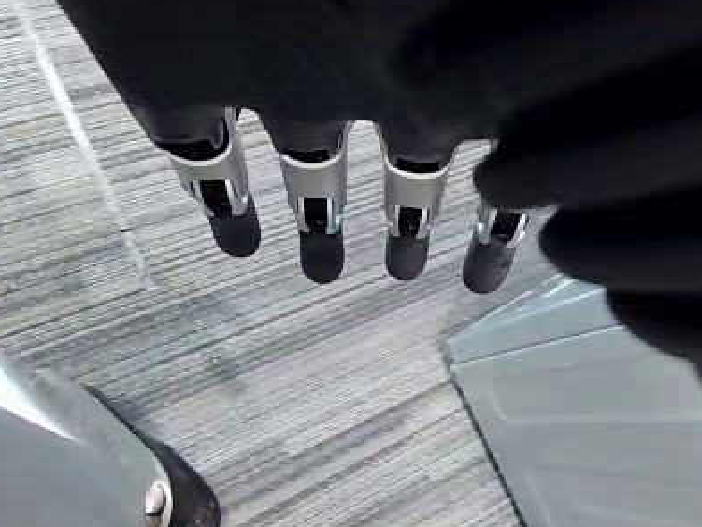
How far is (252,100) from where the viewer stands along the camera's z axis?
9.8 cm

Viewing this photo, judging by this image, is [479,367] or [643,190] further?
[479,367]

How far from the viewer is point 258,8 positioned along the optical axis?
78 millimetres

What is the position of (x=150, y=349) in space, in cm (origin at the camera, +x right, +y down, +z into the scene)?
(-19.8, 8.8, 56.7)

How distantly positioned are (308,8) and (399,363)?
565 mm

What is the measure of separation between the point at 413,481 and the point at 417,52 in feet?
1.925

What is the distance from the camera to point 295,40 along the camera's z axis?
8.1cm

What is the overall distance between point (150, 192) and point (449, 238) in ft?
1.084

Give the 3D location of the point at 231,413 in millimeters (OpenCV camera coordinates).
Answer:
(-123, 157, 567)

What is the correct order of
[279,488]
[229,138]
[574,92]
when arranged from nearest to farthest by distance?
[574,92], [229,138], [279,488]

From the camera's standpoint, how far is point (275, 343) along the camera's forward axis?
59.4 cm

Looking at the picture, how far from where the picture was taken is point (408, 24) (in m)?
0.070

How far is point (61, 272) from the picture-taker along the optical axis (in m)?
0.568

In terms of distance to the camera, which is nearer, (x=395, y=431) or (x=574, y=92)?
(x=574, y=92)

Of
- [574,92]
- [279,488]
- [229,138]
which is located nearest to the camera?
[574,92]

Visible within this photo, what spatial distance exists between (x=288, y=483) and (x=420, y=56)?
559 mm

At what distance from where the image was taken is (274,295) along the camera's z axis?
0.605 metres

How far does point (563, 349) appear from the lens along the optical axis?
42.3 centimetres

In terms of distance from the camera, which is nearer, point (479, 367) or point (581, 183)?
point (581, 183)

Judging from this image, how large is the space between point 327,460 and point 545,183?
555 mm

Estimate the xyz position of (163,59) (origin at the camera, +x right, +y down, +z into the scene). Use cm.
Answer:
(-2.8, -3.0, 9.2)

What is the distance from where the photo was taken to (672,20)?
5.2cm

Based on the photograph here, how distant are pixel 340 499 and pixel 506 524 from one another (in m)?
0.205
